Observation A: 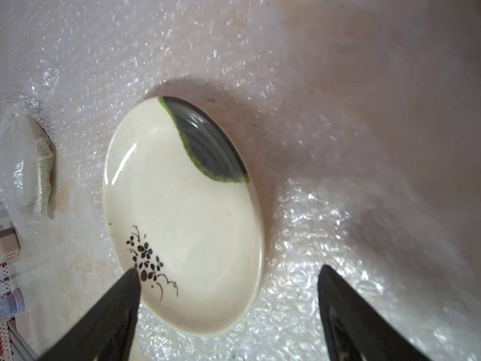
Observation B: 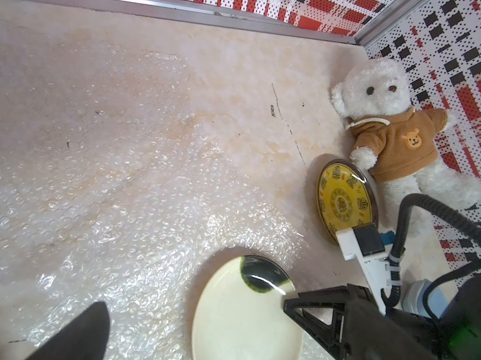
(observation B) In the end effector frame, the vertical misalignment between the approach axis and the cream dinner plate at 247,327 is 20.1 centimeters down.
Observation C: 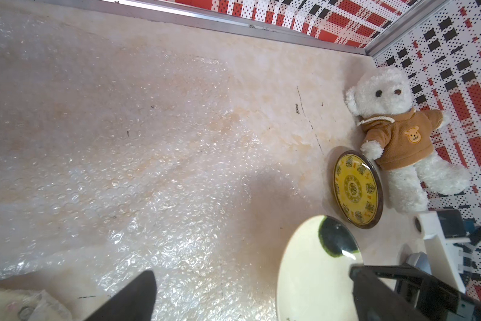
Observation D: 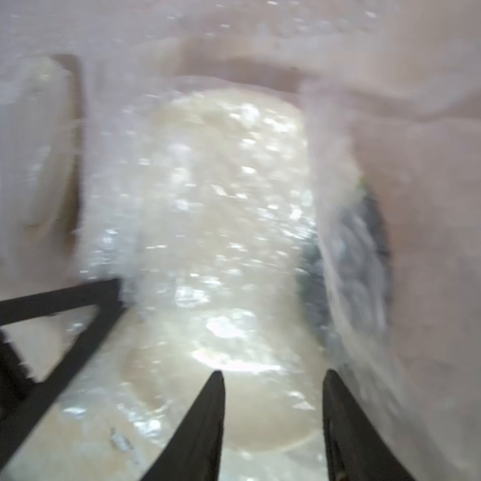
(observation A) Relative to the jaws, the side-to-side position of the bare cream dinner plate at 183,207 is 3.1 centimeters to the left.
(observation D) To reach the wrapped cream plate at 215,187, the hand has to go left.
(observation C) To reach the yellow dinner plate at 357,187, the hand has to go right.
